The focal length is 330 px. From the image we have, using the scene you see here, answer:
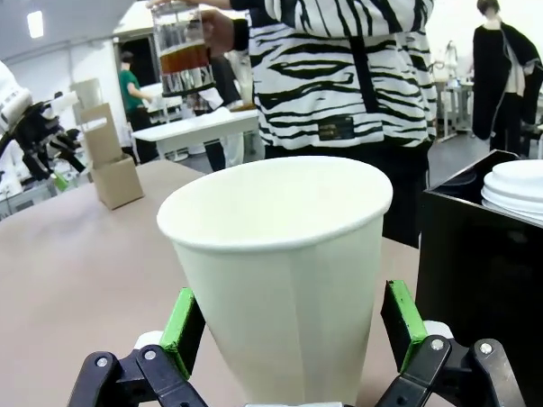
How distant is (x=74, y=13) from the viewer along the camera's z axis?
3453 millimetres

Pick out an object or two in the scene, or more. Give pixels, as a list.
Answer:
- cup (283,265)
- dark brown drink (182,58)

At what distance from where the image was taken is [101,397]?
0.075 m

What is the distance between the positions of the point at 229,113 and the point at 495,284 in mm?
2097

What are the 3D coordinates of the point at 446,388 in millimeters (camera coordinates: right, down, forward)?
(58, 62, 86)

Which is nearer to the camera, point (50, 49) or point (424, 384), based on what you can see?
point (424, 384)

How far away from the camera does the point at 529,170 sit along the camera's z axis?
14.1 cm

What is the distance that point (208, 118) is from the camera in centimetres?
205.1

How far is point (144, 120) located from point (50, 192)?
2.385m

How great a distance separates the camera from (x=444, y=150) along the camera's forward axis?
144.52 inches

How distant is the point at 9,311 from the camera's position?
333 millimetres

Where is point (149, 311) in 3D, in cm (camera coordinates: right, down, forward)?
(-12.8, 11.2, 31.6)

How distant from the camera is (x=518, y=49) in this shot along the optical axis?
193.0 cm

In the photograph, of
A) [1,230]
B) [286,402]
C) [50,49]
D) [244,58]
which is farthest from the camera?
[50,49]

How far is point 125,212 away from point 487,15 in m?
3.055

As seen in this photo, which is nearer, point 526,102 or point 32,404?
point 32,404

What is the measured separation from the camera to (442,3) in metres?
3.911
